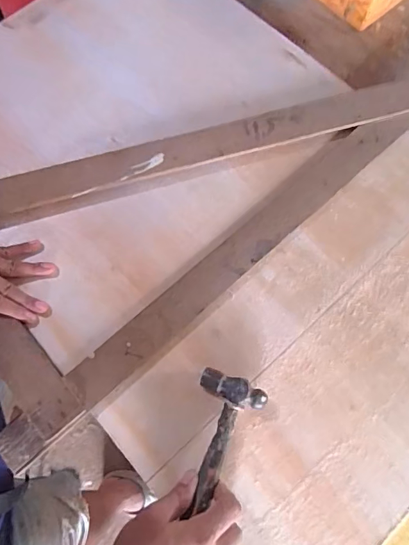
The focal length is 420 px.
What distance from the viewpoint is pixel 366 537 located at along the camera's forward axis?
1.519 feet

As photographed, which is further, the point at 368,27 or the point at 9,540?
the point at 368,27

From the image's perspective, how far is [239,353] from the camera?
0.53 metres

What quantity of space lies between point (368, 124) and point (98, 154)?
0.40 meters

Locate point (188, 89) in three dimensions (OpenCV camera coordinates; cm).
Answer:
(-2.5, -28.3, 65.3)

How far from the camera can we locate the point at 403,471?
18.97 inches

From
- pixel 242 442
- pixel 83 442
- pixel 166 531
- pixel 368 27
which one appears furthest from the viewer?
pixel 83 442

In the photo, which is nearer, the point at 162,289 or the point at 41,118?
the point at 162,289

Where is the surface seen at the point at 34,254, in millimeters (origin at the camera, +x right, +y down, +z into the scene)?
(-232, -25, 573)

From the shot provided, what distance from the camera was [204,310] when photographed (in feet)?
1.76

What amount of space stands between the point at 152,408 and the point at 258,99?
47.1 cm

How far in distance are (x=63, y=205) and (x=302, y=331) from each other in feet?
1.20

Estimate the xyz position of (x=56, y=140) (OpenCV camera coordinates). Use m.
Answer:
(-0.228, -0.202, 0.641)

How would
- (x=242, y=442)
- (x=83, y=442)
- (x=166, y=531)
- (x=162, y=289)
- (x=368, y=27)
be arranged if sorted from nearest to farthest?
(x=166, y=531) → (x=242, y=442) → (x=162, y=289) → (x=368, y=27) → (x=83, y=442)

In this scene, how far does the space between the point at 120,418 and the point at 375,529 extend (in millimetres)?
304

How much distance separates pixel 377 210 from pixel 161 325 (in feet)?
1.09

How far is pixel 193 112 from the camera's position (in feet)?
2.09

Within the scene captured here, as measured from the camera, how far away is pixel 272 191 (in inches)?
23.53

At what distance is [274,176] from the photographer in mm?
606

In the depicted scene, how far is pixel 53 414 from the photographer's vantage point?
0.49m

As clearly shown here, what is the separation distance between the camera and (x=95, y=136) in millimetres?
633

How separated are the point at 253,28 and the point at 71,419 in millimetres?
646

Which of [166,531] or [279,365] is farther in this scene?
[279,365]
